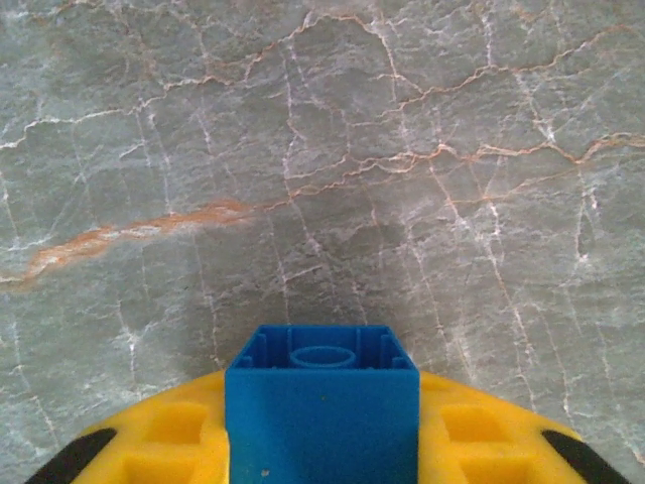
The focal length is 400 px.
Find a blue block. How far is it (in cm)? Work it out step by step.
Pixel: (320, 397)
Edge pixels: (225, 404), (418, 404)
Size in pixels = 418 - 225 = 193 px
Actual size ≈ 3.1 cm
Distance from the camera = focal length · actual size / size in pixels = 400 · 3.1 / 193 = 6.4 cm
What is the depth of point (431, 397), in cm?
7.5
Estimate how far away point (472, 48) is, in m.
0.093
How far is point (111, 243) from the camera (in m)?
0.094
